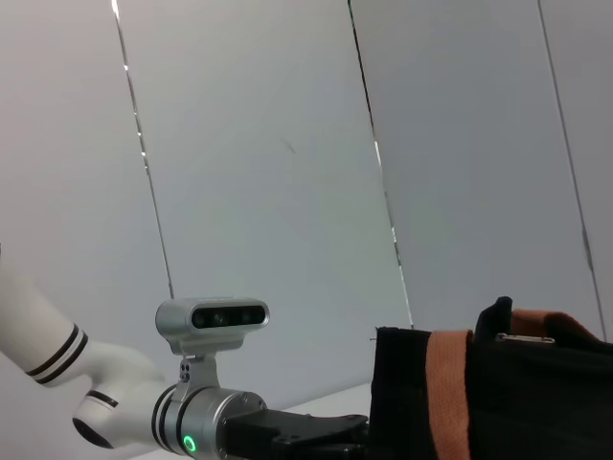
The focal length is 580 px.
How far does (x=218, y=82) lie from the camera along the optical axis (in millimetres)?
892

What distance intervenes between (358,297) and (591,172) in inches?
17.36

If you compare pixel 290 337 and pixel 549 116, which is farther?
pixel 290 337

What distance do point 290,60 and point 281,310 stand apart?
0.400 meters

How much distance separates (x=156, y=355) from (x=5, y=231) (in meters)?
0.271

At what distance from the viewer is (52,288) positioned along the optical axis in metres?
0.816

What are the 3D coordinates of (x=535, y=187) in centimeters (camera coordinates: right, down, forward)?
(27.0, -5.3, 70.6)

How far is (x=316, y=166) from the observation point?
945 millimetres

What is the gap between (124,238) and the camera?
851mm

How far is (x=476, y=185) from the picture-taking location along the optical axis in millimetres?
785

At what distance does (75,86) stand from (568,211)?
2.217 ft

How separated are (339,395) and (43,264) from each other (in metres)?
0.498

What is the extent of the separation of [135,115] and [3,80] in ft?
0.575

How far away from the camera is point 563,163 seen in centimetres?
67.1

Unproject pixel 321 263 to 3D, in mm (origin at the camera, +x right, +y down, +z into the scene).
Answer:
(14, 52, 958)

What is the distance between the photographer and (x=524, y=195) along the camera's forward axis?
2.370 ft

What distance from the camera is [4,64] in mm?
799

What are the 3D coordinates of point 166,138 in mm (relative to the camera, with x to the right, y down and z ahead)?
(-219, -139, 870)

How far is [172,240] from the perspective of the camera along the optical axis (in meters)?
0.873
